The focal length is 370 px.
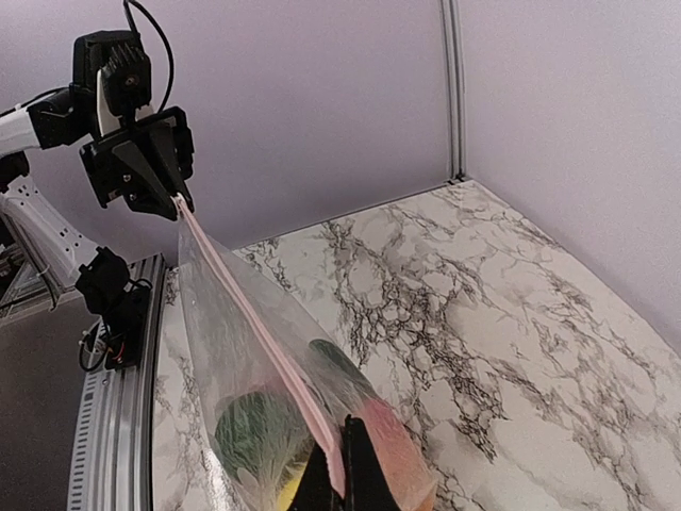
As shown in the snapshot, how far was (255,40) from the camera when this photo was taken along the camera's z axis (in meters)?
0.588

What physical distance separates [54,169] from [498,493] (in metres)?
0.907

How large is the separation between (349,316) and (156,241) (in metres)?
0.491

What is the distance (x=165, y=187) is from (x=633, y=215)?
1.921 ft

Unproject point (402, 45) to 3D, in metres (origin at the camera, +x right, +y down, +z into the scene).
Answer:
(0.147, -0.429, 0.668)

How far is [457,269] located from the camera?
1.863 ft

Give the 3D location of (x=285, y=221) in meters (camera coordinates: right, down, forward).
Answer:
(-0.101, -0.068, 0.801)

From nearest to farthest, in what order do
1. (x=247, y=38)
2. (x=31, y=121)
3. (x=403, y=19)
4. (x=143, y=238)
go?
1. (x=31, y=121)
2. (x=247, y=38)
3. (x=403, y=19)
4. (x=143, y=238)

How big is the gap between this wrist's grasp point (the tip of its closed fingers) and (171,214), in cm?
21.5

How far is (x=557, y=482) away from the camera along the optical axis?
0.279m

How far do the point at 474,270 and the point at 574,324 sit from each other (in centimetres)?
18.3

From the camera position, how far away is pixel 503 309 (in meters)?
0.484

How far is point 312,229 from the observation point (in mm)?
740

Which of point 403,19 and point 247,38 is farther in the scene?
point 403,19

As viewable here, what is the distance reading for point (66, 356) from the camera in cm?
54.8

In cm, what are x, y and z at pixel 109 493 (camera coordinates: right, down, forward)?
(-28.4, 30.6, 33.8)

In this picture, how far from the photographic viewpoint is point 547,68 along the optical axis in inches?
18.85

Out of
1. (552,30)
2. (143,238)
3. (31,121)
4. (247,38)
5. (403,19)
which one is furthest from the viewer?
(143,238)

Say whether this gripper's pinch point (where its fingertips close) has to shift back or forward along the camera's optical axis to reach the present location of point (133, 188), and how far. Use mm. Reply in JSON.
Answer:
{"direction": "forward", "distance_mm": 182}

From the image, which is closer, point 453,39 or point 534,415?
point 534,415

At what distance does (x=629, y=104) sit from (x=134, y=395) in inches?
32.14

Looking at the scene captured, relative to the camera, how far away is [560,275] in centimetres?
51.0

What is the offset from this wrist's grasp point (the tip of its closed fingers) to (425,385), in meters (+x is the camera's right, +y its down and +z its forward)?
(0.112, 0.109, 0.324)

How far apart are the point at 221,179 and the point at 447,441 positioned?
0.610 meters

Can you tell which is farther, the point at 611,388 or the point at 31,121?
the point at 611,388

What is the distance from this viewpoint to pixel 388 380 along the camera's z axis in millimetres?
433

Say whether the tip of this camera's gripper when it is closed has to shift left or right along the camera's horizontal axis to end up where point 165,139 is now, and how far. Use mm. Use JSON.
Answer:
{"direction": "left", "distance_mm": 137}
